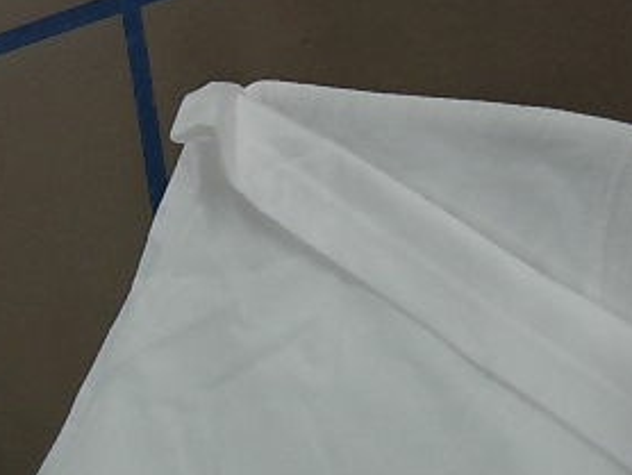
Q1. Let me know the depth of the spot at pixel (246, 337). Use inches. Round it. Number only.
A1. 17

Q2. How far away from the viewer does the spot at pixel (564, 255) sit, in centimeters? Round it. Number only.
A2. 37

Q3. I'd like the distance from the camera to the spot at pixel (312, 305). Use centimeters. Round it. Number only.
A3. 42

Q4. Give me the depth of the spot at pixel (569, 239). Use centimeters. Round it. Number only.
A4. 37

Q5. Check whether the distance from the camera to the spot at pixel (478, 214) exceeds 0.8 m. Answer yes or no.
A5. No

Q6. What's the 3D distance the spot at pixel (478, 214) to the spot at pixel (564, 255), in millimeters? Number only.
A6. 35

